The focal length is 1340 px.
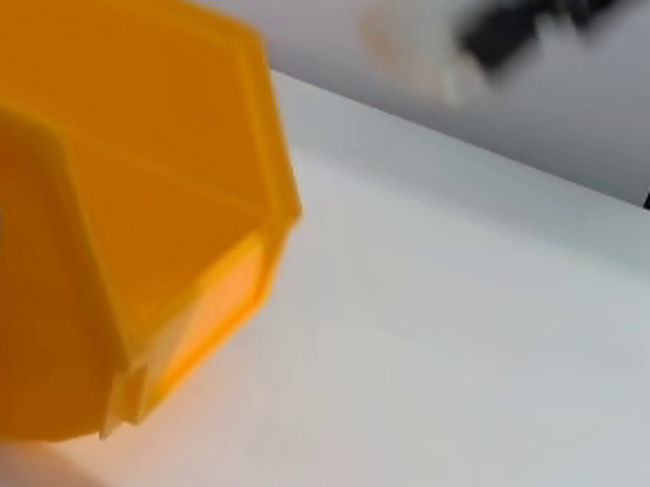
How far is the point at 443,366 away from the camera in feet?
1.85

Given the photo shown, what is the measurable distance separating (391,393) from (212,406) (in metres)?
0.08

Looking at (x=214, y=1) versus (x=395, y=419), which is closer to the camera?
(x=395, y=419)

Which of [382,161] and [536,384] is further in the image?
[382,161]

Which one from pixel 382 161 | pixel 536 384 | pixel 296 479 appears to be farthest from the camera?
pixel 382 161

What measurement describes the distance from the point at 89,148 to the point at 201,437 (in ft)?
0.41

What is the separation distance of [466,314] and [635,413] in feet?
0.29

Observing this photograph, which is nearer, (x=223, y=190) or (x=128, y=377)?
(x=128, y=377)

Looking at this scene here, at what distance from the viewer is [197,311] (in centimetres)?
44.4

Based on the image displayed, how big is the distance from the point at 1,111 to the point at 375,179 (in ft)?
1.20

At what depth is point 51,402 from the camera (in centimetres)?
41.1

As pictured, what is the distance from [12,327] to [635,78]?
513 millimetres

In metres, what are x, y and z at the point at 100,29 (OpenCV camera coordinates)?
(-0.083, -0.078, 0.507)

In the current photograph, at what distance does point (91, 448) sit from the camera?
1.481 feet

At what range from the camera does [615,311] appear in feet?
2.16

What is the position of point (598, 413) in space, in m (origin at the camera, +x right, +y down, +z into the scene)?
(0.116, 0.072, 0.566)

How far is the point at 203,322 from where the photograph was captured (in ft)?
1.50

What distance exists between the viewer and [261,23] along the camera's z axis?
2.821 ft

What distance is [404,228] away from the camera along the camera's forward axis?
678mm

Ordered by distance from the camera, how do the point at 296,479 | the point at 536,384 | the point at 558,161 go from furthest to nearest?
the point at 558,161 > the point at 536,384 > the point at 296,479

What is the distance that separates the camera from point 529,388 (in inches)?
22.41

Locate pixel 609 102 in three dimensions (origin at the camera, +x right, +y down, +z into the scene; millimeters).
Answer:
(173, -85, 827)

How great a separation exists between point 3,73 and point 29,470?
0.17 m
